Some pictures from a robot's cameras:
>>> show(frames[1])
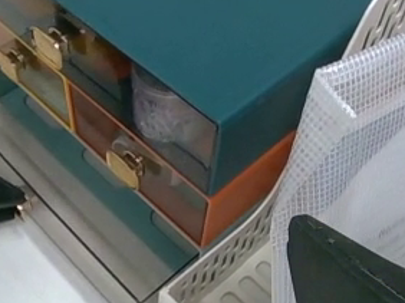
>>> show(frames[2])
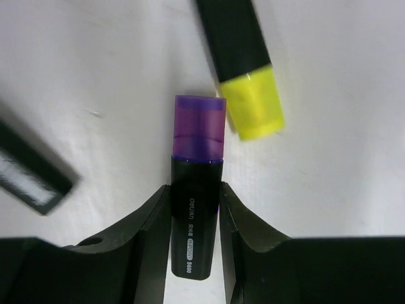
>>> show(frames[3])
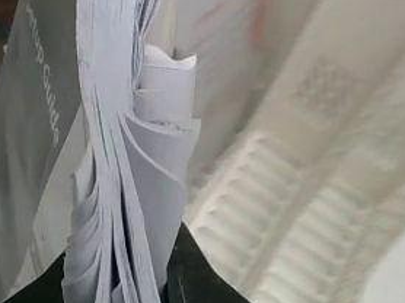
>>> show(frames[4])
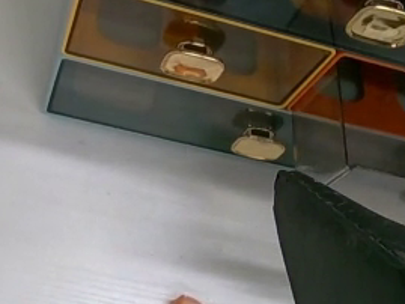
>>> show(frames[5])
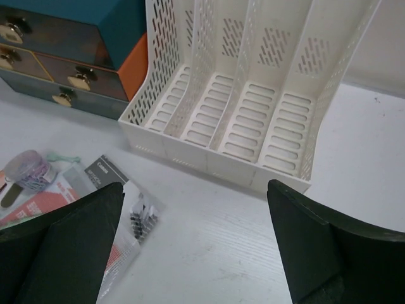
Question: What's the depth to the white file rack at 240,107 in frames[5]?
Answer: approximately 535 millimeters

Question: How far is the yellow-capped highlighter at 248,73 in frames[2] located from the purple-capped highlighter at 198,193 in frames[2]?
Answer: approximately 63 millimeters

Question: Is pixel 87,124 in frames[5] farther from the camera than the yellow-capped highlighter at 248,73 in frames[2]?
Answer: yes

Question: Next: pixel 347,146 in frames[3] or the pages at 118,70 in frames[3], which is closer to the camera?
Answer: the pages at 118,70 in frames[3]

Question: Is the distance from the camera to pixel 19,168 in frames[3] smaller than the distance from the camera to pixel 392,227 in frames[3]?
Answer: yes

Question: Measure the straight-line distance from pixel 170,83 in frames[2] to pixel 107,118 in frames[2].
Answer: approximately 37 millimeters

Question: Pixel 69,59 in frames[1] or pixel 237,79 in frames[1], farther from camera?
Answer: pixel 69,59 in frames[1]

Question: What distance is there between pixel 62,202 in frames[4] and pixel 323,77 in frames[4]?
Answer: approximately 202 millimeters

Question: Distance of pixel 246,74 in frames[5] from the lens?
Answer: approximately 545 millimeters

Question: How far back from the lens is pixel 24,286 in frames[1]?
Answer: approximately 503 millimeters

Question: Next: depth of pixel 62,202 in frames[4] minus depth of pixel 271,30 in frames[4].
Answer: approximately 69 millimeters

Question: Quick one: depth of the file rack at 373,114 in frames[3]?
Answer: approximately 567 millimeters

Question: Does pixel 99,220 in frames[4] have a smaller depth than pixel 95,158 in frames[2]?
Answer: no

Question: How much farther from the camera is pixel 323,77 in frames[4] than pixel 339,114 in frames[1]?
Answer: 160 millimeters

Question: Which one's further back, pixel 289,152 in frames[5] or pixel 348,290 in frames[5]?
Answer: pixel 289,152 in frames[5]

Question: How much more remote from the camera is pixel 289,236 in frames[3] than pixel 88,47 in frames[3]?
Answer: approximately 502 millimeters

